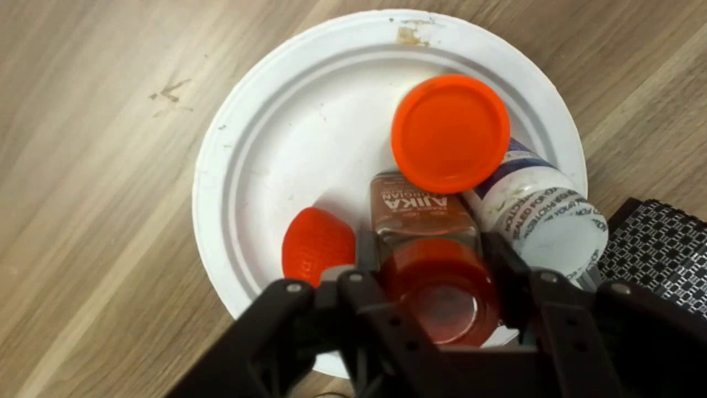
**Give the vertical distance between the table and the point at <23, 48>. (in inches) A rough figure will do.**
0

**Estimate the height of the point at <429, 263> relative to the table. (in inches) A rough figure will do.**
4

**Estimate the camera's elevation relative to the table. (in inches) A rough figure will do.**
9

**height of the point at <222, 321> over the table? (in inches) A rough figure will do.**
0

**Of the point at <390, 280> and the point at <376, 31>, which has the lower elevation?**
point at <376, 31>

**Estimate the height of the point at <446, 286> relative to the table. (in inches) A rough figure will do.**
4

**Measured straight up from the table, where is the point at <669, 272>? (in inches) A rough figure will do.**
2

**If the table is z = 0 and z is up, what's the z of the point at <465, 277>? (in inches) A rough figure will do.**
4

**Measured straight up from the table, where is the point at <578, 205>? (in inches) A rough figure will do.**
4

